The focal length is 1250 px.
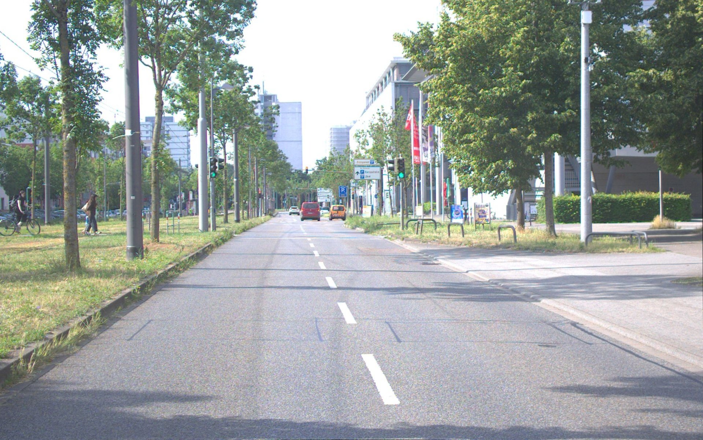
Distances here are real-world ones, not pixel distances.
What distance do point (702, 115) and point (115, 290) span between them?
89.4ft

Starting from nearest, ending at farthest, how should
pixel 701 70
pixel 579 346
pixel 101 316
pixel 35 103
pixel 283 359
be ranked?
1. pixel 283 359
2. pixel 579 346
3. pixel 101 316
4. pixel 701 70
5. pixel 35 103

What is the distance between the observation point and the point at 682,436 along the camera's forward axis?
8.27 metres

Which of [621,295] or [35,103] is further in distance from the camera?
[35,103]

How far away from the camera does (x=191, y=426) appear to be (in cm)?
836

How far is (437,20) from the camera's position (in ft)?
129

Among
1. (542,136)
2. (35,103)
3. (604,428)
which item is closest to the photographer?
(604,428)

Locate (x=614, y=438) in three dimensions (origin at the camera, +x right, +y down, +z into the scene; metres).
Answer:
(1.71, 1.43, 8.09)

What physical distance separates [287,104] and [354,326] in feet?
196

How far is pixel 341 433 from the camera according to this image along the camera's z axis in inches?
320

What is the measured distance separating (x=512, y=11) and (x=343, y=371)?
28037 millimetres

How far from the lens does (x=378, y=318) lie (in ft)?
52.0

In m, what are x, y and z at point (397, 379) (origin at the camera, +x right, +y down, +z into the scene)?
(0.41, 1.38, 10.60)

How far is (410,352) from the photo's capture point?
1250 centimetres

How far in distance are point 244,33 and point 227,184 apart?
27.1 m

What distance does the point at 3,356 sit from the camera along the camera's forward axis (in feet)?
34.6

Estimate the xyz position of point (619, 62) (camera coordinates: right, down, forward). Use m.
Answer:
(8.42, -4.73, 39.09)

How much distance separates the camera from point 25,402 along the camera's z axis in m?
9.28

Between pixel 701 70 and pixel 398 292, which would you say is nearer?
pixel 398 292

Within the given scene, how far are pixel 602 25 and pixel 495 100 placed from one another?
412 cm

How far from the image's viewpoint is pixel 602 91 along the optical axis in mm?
37857

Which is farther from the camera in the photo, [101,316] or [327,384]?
[101,316]

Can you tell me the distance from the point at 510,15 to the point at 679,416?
29757mm
